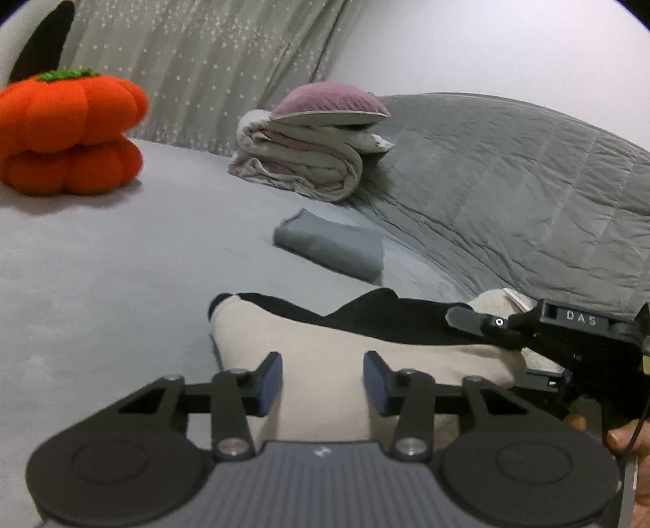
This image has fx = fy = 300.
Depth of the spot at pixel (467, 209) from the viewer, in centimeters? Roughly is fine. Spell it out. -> seventy-six centimetres
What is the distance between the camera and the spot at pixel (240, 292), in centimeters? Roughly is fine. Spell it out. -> thirty-four centimetres
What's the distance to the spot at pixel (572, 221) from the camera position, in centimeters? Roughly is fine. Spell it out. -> fifty-one centimetres
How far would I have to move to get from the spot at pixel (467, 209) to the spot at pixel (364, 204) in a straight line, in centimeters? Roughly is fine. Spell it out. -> forty-two centimetres
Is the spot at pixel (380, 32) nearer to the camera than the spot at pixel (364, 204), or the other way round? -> the spot at pixel (364, 204)
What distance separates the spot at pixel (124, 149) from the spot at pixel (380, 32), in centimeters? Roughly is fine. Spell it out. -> one hundred ninety-six centimetres
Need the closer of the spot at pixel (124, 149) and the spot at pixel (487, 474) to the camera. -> the spot at pixel (487, 474)
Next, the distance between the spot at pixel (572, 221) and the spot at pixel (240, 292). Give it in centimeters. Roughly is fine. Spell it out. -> seventy centimetres
